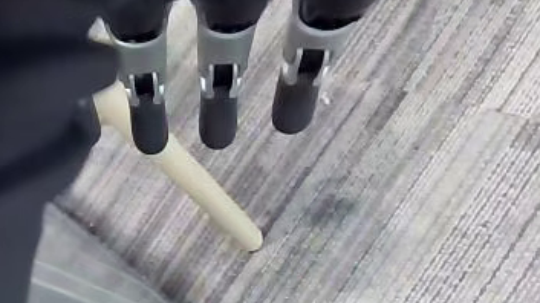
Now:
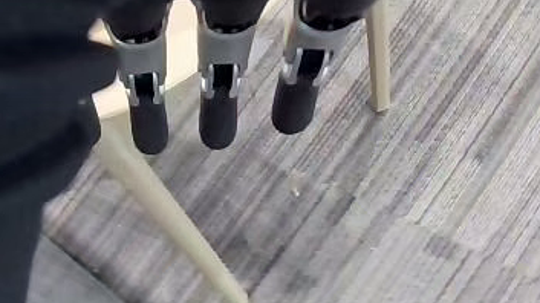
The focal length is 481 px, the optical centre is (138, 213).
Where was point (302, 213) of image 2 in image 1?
[333, 123]
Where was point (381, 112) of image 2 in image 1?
out of view
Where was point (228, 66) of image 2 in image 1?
on the gripper
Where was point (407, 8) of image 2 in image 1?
out of view
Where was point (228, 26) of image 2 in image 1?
on the gripper
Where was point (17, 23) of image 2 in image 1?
on the gripper
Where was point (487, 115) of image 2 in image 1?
out of view
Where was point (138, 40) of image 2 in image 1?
on the gripper
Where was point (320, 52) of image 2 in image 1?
on the gripper
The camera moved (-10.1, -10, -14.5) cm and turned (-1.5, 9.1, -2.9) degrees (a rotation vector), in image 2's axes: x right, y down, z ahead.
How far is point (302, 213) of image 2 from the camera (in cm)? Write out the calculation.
In image 1: (333, 123)
Lens distortion: small
Corrected for the turn = (333, 123) rotated by (1.5, -9.1, 2.9) degrees = (254, 122)
Disparity in y = 122 - 213 = -91 px
Pixels from centre = 122 - 213 = -91 px
Depth = (focal length * move down - pixels from centre * move ahead) / disparity = (481 * (-10) - (-91) * (-14.5)) / (-91) = (-4810 - 1319.5) / (-91) = -6129.5 / (-91) = 67.4 cm
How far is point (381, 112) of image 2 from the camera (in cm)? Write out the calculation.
In image 1: out of view, so can't triangulate
Estimated depth: about 69.7 cm
